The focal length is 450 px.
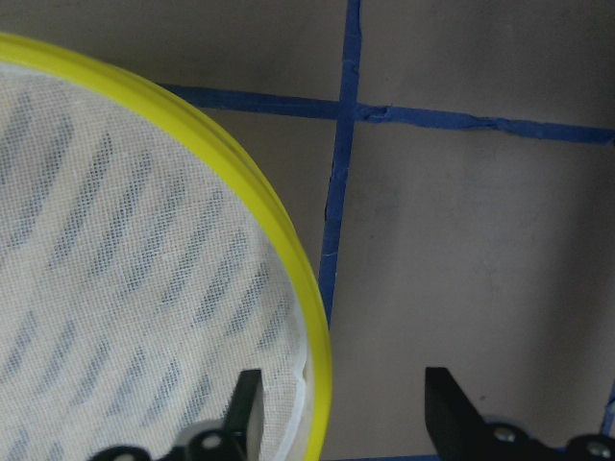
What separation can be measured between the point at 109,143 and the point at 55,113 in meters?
0.020

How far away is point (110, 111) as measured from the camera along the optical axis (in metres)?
0.142

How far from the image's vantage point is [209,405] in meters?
0.188

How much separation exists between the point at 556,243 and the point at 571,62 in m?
0.111

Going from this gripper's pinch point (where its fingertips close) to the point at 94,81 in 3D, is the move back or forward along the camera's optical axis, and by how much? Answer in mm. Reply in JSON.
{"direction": "back", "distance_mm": 39}

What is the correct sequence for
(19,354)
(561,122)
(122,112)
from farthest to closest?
(561,122) > (19,354) > (122,112)

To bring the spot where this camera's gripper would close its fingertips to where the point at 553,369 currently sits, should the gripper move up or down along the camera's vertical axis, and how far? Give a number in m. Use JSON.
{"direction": "down", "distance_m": 0.041}

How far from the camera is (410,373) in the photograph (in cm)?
29.9

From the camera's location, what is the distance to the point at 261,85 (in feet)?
0.769

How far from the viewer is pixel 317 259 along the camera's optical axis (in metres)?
0.266

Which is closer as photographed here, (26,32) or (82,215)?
(82,215)

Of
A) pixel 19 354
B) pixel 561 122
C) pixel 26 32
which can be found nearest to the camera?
pixel 19 354

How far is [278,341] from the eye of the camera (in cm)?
18.1

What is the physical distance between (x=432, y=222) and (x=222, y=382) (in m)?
0.157

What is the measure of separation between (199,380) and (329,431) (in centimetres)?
14.8

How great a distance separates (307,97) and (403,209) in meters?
0.086

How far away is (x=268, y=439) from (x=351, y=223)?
0.417ft

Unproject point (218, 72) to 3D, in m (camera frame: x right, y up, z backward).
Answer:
(-0.046, 0.082, -0.229)

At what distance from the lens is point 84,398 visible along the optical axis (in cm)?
18.3

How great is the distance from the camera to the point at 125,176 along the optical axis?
154 mm

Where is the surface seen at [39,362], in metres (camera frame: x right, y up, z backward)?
(-0.107, -0.052, -0.176)

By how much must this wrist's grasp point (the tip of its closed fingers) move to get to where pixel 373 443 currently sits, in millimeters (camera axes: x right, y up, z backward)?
(33, -89, -149)

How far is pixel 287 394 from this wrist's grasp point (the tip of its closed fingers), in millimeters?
33

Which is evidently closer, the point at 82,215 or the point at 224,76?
the point at 82,215

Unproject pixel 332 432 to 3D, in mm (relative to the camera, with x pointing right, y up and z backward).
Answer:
(16, -136, -301)

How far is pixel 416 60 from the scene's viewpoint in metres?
0.244
